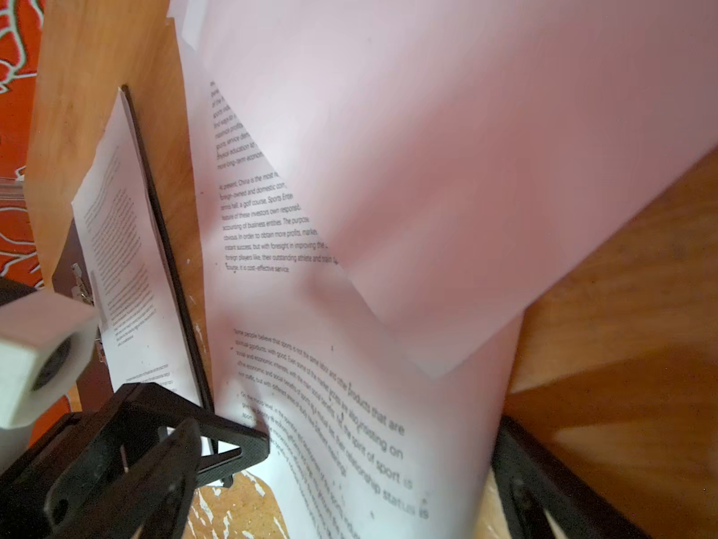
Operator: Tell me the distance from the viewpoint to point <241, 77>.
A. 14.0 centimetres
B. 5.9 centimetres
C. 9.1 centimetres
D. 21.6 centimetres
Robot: A
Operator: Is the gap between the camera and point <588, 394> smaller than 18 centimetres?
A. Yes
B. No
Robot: A
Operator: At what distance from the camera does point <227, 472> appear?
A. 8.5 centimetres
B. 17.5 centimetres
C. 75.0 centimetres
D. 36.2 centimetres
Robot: B
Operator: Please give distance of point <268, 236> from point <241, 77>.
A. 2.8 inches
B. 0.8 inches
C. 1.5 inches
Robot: A
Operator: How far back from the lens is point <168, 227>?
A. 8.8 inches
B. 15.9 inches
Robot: A
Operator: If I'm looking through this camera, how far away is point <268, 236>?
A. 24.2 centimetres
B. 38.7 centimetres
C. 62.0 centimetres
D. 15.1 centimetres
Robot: D
